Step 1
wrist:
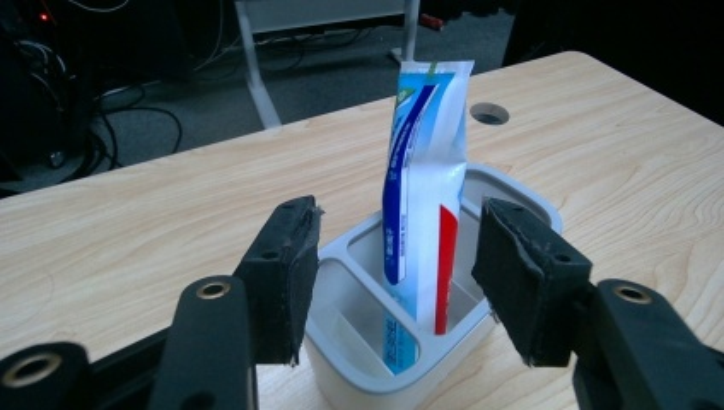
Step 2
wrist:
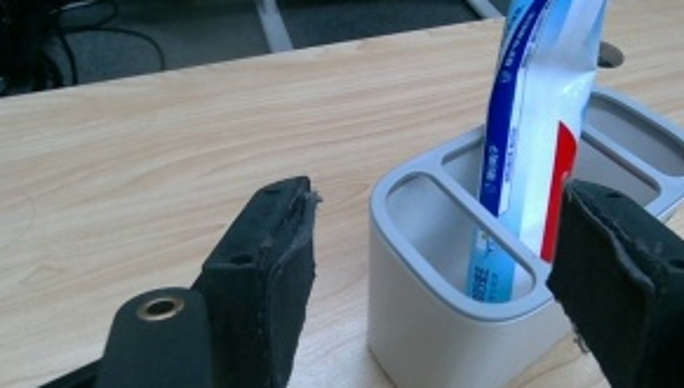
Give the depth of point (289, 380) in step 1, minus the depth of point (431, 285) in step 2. 8.5 cm
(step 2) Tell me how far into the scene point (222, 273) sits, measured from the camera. 7.1 cm
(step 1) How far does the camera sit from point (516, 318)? 8.1 cm
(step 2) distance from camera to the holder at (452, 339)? 18.2 cm
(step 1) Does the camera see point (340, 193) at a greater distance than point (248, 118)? no
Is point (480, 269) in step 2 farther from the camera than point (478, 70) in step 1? no
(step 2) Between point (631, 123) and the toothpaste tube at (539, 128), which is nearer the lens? the toothpaste tube at (539, 128)
